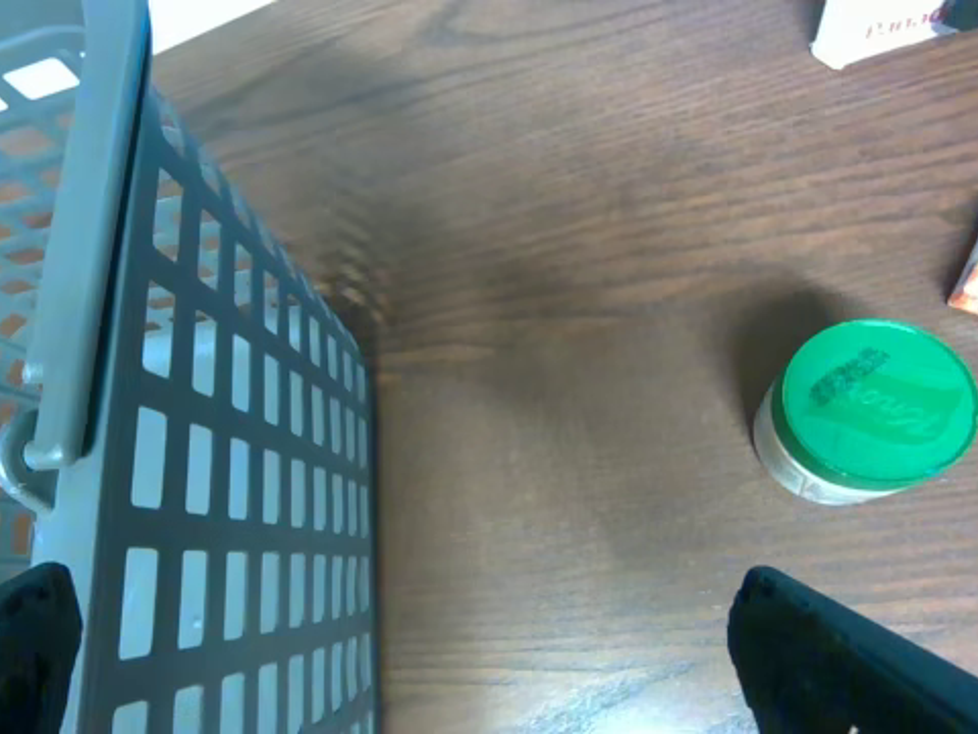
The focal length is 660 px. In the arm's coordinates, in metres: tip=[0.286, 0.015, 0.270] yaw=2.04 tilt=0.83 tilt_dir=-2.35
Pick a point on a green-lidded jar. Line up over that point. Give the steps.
Green-lidded jar: at (871, 410)
Going straight down, the gripper lands at: (574, 592)
Gap right in the image ≈ 0.124 m
Gap up in the image ≈ 0.067 m
Image right, in the arm's axes = (cos(yaw), sin(yaw)) = (cos(2.04), sin(2.04)) = (-0.452, 0.892)
Image up, in the arm's axes = (-sin(yaw), cos(yaw)) = (-0.892, -0.452)
Move = gap right × image right + gap up × image up = 0.124 × (-0.452, 0.892) + 0.067 × (-0.892, -0.452) = (-0.116, 0.080) m
New position = tip + move = (0.286, 0.015) + (-0.116, 0.080) = (0.170, 0.095) m
Length of the move = √((-0.116)² + 0.080²) = 0.141 m
Already lined up (within 0.02 m)? 0.141 ≥ 0.02, so no
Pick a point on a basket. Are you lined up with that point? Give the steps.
Basket: at (60, 380)
Going straight down, the gripper lands at: (574, 592)
Gap right in the image ≈ -0.070 m
Gap up in the image ≈ 0.040 m
Image right, in the arm's axes = (cos(yaw), sin(yaw)) = (cos(2.04), sin(2.04)) = (-0.452, 0.892)
Image up, in the arm's axes = (-sin(yaw), cos(yaw)) = (-0.892, -0.452)
Move = gap right × image right + gap up × image up = -0.070 × (-0.452, 0.892) + 0.040 × (-0.892, -0.452) = (-0.004, -0.081) m
New position = tip + move = (0.286, 0.015) + (-0.004, -0.081) = (0.282, -0.066) m
Length of the move = √((-0.004)² + (-0.081)²) = 0.081 m
Lined up (within 0.02 m)? 0.081 ≥ 0.02, so no
